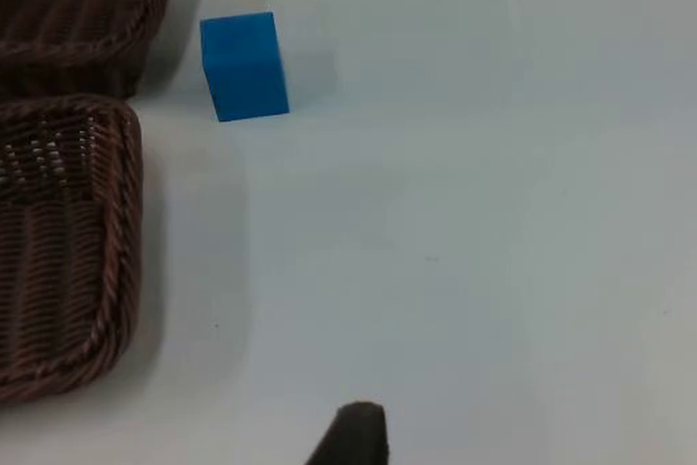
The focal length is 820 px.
Operator: What width must the gripper clear to close on the blue cube (m)? Round it. Leave out the unit.
Robot: 0.05
Operator: What's the depth to the blue cube (m)? Round it. Leave out the unit.
Robot: 0.53
